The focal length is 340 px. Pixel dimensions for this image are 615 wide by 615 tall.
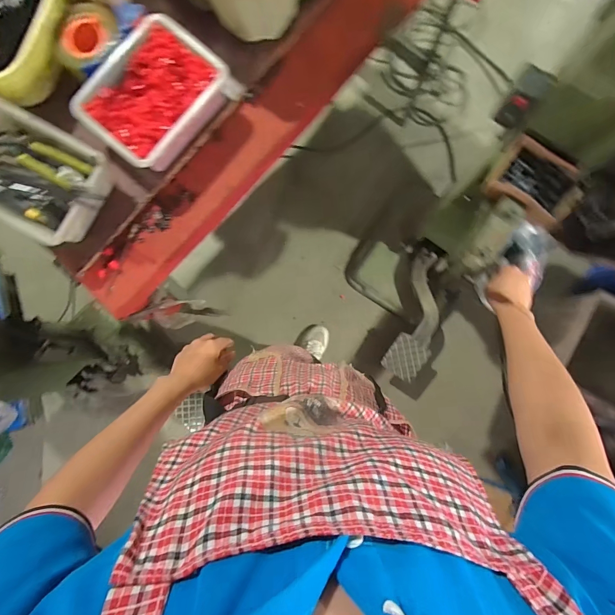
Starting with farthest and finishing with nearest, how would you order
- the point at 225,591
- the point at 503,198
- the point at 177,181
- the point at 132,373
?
the point at 132,373 → the point at 177,181 → the point at 503,198 → the point at 225,591

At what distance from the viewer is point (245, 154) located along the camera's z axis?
2.230 feet

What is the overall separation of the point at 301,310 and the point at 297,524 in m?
1.252

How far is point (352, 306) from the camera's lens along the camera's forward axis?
1405 mm

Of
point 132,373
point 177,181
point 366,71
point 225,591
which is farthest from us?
point 366,71

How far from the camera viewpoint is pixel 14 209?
23.67 inches

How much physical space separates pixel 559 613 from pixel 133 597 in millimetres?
212

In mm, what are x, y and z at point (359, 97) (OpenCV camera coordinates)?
(229, -915, 1504)

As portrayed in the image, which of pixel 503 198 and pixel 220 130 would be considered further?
pixel 220 130

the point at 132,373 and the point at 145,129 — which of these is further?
the point at 132,373

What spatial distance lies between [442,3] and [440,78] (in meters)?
0.315

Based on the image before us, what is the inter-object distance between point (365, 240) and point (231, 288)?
0.579 meters

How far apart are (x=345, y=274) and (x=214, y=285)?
53.2 centimetres

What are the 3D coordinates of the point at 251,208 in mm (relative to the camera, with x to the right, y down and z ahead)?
(-222, -392, 1358)

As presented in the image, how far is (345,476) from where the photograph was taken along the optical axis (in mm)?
218

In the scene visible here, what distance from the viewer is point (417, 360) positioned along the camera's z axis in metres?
1.265

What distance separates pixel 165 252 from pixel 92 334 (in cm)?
83.6

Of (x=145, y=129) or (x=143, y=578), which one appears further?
(x=145, y=129)

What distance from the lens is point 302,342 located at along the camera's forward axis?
1.352m

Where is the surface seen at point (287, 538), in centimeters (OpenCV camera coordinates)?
(-1.0, 12.1, 17.0)

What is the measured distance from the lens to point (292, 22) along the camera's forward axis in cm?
67.6

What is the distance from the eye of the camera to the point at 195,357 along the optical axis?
20.98 inches

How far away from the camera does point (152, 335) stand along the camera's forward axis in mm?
1344
